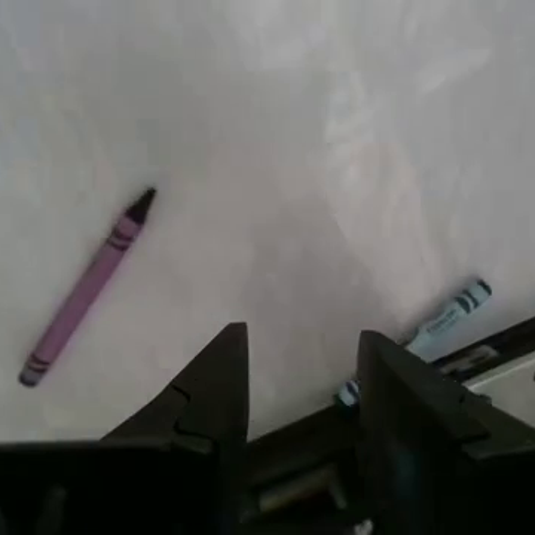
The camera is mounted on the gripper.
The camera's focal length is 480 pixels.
Lateral shift needed to align the end effector with the single purple crayon @ column 88, row 286? Reply in plain English. -> For the single purple crayon @ column 88, row 286: 7.4 cm to the left.
how far is the single purple crayon @ column 88, row 286 in front of gripper along the direction its pointing
Tell me briefly. -> Approximately 6.7 cm.
Verify: TCP axis passes within 3.6 cm of the teal crayon @ column 433, row 321. Reply YES or NO. -> NO
Tell me the along-axis distance from the gripper's tips to the teal crayon @ column 433, row 321. Answer in a sentence. -> That'd be 9.5 cm.
